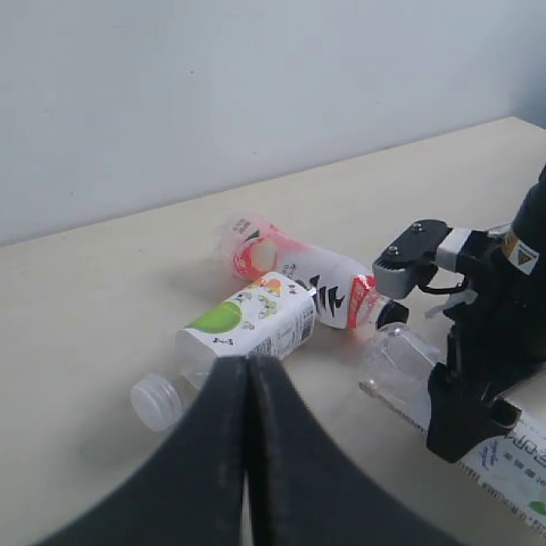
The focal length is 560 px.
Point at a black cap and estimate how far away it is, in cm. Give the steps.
Location: (394, 312)
Opposite edges: (379, 315), (407, 309)
Apparent size = √((407 - 379)² + (315 - 309)²) = 29 px
Real size ≈ 2.6 cm
Distance from the camera = focal length · real size / apparent size = 560 · 2.6 / 29 = 50.2 cm
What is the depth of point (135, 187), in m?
0.682
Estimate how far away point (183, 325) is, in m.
0.534
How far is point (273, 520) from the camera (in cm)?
6.4
